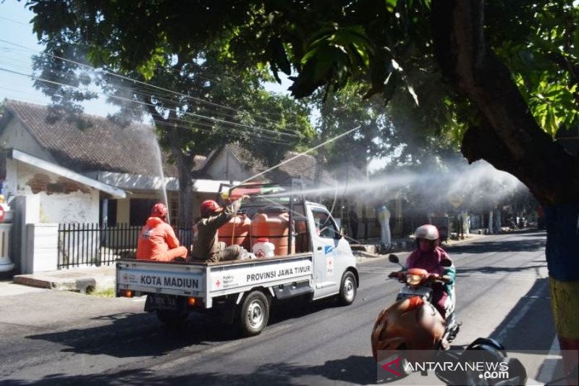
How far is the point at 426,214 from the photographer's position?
3356 cm

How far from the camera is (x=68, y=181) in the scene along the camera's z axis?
16.3 metres

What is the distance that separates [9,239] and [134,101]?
7509 mm

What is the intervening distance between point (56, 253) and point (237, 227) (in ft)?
21.6

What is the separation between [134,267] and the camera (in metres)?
7.59

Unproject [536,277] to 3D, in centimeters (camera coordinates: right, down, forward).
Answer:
(633, 215, 1336)

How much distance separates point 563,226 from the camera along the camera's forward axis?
343 cm

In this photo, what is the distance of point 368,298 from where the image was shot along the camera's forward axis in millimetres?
10578

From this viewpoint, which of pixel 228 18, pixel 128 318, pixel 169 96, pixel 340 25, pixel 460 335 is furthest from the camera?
pixel 169 96

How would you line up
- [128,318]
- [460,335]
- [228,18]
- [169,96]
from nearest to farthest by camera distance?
[228,18] < [460,335] < [128,318] < [169,96]

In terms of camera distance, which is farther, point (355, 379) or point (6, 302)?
point (6, 302)

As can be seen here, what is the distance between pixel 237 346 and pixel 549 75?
4.97 metres

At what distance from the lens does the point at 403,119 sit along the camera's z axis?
5.71 metres

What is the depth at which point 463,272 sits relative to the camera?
564 inches

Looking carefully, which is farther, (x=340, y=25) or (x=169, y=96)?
(x=169, y=96)

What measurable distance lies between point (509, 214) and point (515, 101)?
183 feet

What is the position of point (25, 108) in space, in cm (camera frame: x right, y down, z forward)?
(-1173, -377, 2320)

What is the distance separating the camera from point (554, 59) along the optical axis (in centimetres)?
539

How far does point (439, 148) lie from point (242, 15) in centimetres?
2457

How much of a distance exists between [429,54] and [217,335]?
4.85 metres

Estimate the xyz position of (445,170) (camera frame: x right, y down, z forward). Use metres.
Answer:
(8.66, -1.25, 28.97)

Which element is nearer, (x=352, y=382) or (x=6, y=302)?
(x=352, y=382)

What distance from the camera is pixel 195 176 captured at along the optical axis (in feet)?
93.7
